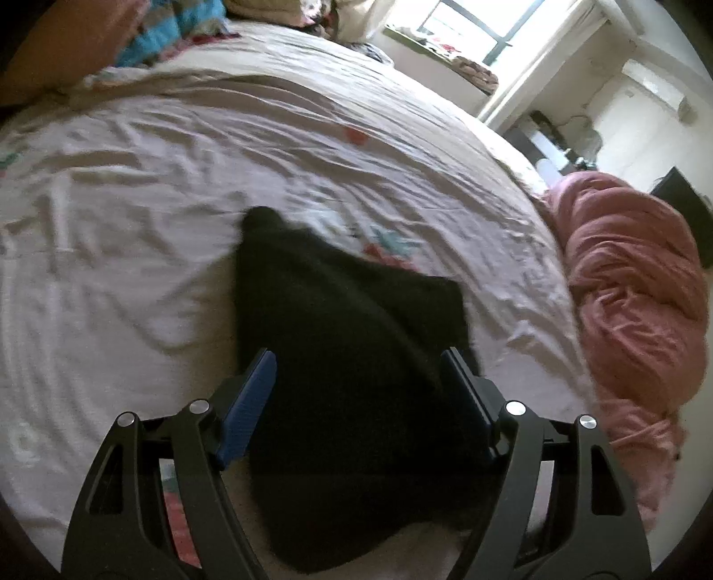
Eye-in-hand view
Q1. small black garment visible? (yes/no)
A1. yes

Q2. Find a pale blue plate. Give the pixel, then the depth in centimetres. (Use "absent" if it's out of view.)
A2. absent

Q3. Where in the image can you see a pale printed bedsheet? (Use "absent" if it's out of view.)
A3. column 133, row 188

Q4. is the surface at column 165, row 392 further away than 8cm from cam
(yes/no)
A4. yes

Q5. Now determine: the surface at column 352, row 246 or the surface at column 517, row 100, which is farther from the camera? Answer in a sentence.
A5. Of the surface at column 352, row 246 and the surface at column 517, row 100, the one sitting further away is the surface at column 517, row 100.

